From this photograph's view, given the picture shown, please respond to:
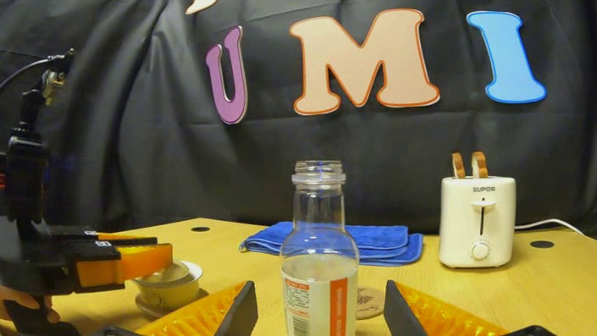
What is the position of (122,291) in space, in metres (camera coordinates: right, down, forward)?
(-0.264, 0.201, 0.294)

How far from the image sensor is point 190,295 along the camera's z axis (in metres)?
0.26

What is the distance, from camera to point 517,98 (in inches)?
18.18

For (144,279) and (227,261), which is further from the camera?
(227,261)

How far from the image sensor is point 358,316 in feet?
0.82

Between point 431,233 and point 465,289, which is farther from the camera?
point 431,233

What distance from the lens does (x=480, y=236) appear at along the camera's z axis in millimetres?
329

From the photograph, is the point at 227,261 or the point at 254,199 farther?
the point at 254,199

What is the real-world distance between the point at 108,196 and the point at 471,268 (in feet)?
3.52

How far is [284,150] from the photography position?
743 mm

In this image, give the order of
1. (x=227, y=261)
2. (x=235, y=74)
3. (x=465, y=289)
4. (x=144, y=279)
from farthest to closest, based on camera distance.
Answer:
(x=235, y=74) → (x=227, y=261) → (x=465, y=289) → (x=144, y=279)

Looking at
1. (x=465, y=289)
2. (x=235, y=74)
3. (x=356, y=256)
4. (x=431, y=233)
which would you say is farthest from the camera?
(x=235, y=74)

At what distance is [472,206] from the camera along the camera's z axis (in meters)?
0.34

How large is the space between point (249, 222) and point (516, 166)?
2.500 ft

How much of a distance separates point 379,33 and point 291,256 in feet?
2.23

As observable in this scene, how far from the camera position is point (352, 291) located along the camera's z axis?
0.569 ft

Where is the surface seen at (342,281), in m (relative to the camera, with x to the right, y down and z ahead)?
(0.028, 0.087, 0.168)

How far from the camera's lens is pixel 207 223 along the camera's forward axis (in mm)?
814

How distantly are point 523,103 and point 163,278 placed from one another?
2.529 ft

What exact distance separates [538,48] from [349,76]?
1.748ft

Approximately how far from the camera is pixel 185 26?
965 millimetres

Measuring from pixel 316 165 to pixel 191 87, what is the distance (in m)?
0.89

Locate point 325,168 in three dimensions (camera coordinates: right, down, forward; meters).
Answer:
(0.019, 0.001, 0.192)
